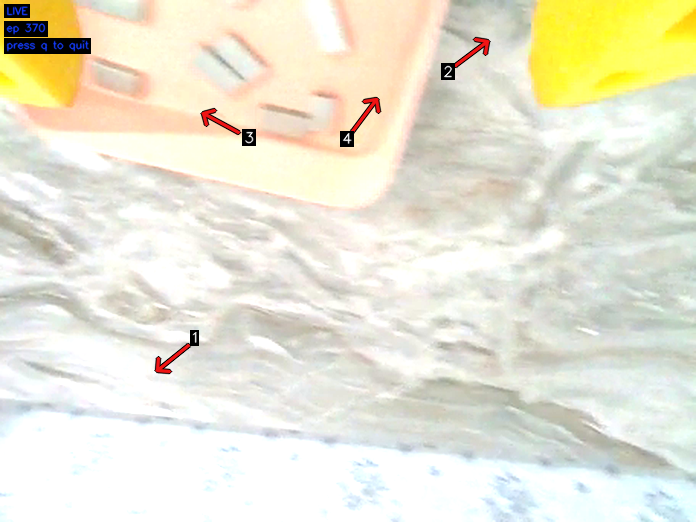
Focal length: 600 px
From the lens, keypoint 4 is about 304 millimetres away.
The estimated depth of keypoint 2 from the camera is 284 millimetres.
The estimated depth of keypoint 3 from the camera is 318 millimetres.
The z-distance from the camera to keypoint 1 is 462 millimetres.
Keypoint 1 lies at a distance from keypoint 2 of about 335 millimetres.
